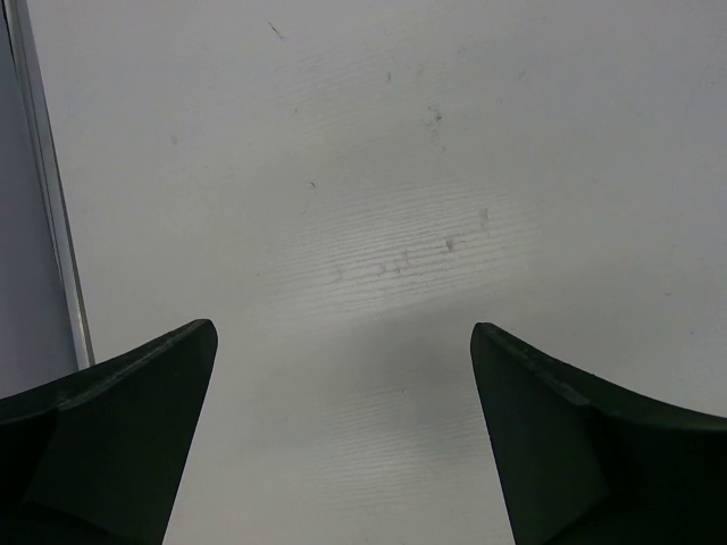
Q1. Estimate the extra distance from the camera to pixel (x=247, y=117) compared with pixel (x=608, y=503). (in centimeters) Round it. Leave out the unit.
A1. 25

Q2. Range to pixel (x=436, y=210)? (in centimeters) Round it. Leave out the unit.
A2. 29

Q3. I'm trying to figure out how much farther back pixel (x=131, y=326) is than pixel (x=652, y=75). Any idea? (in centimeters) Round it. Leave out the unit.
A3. 6

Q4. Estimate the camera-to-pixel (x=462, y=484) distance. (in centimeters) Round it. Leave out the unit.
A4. 29

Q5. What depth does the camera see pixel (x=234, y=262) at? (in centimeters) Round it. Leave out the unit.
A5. 32

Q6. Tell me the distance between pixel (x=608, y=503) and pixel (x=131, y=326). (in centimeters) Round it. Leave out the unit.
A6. 34

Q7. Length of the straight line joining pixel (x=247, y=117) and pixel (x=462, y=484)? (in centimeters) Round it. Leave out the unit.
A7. 29

